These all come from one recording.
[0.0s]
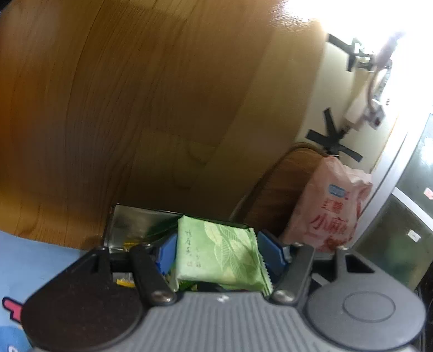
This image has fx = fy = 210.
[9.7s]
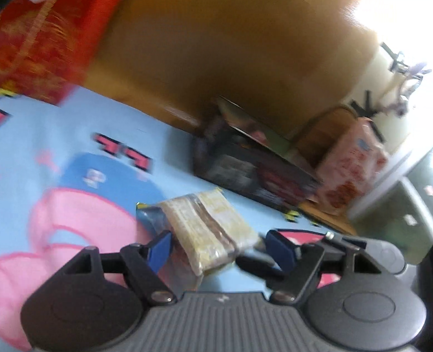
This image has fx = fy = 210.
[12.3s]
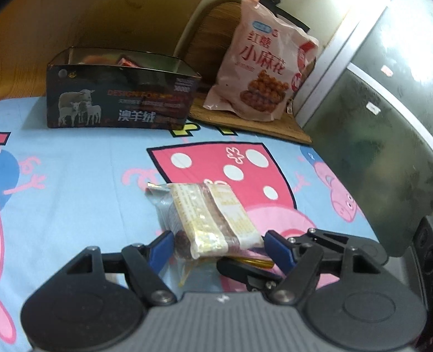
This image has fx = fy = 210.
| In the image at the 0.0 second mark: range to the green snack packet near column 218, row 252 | 13.5 cm |
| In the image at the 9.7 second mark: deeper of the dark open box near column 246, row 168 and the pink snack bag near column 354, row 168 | the pink snack bag |
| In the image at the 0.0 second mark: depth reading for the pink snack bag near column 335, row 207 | 29.2 cm |
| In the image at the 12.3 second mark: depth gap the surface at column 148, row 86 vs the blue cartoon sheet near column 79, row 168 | 4.8 cm |
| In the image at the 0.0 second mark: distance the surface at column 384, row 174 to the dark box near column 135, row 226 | 61.6 cm |
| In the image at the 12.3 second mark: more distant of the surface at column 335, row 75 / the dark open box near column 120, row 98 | the surface at column 335, row 75 |
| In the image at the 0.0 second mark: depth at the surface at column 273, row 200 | 34.8 cm |
